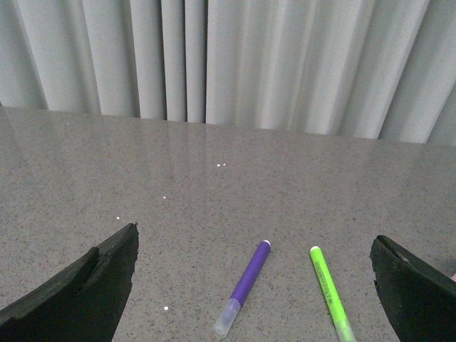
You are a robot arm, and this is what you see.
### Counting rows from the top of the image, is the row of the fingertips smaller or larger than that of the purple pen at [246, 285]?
Smaller

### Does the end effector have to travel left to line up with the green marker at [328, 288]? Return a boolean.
False

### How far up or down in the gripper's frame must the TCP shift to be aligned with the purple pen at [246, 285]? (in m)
0.199 down

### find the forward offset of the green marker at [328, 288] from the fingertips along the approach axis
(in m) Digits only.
0.137

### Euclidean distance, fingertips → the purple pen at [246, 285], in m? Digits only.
0.242

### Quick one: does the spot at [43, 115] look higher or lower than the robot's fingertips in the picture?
Higher

